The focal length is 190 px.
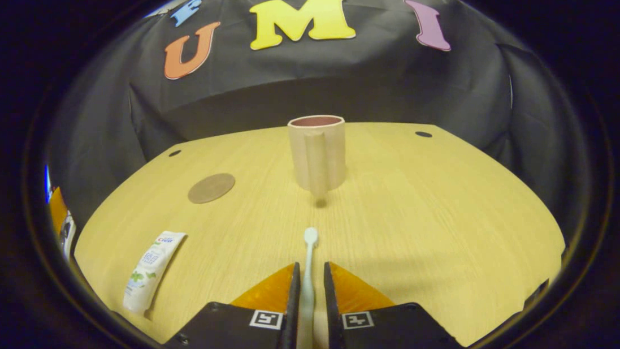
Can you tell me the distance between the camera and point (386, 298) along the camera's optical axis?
0.248 ft

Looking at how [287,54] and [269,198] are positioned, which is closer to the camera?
[269,198]

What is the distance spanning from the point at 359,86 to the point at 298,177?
443 millimetres

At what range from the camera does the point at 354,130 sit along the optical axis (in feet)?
1.683

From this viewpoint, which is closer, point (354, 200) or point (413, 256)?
point (413, 256)

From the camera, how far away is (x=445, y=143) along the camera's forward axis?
1.301 ft

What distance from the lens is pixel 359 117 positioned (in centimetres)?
57.7

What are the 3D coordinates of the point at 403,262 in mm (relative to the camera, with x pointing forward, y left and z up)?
(135, -88, -93)

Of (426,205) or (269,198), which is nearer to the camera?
(426,205)

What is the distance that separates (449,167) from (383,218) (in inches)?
8.78

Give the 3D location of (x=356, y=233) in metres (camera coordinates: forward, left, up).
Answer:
(0.178, -0.049, -0.071)

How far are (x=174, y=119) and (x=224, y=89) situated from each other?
304 mm

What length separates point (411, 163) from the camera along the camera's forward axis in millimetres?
307

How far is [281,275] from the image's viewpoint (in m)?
0.114

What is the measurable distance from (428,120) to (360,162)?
0.441 m

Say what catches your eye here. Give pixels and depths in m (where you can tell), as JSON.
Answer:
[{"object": "table", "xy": [433, 203], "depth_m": 0.201}, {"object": "cup", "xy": [317, 153], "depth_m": 0.186}, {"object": "round coaster", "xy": [211, 188], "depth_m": 0.291}, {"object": "toothbrush", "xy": [308, 271], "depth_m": 0.134}, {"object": "toothpaste", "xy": [147, 271]}]

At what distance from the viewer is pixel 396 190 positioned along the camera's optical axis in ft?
0.782

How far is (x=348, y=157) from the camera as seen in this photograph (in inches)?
13.78
